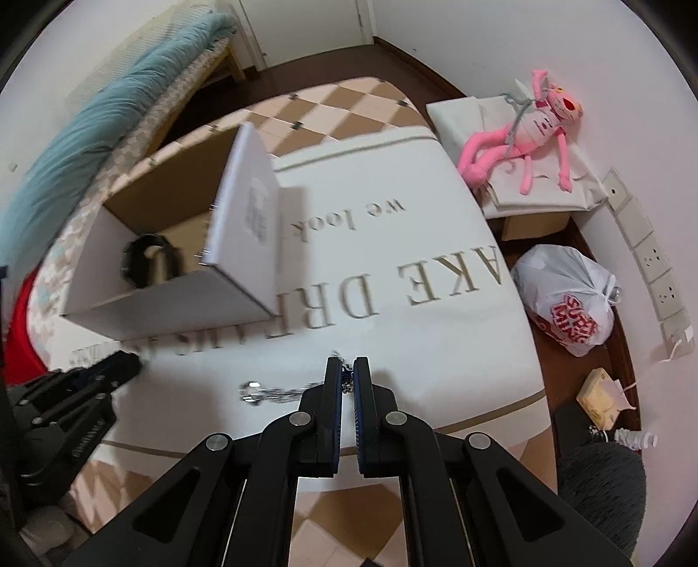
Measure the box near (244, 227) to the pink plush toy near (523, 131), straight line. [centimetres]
68.1
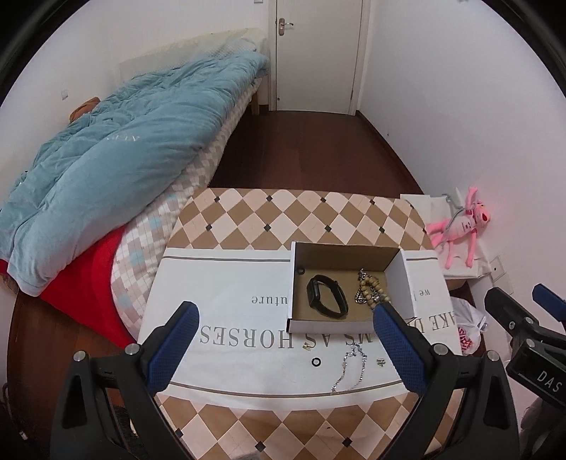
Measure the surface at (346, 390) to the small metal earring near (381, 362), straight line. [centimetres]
7.0
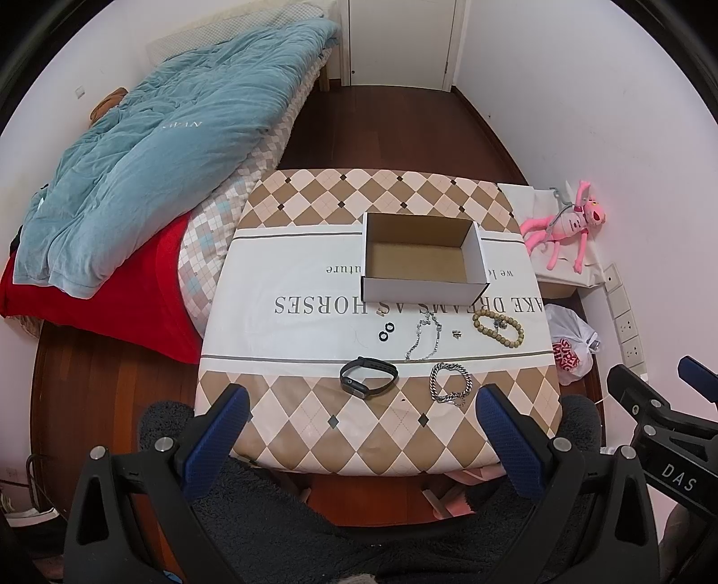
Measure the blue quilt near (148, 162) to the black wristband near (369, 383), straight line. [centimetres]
55.4
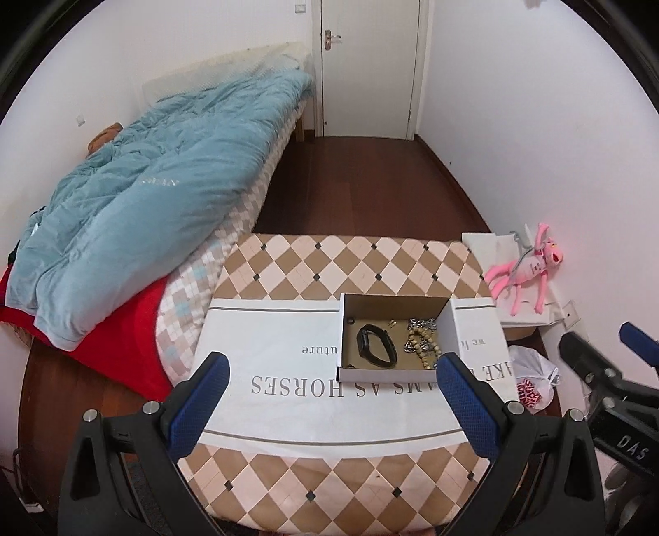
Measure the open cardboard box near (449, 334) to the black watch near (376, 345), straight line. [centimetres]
12.2
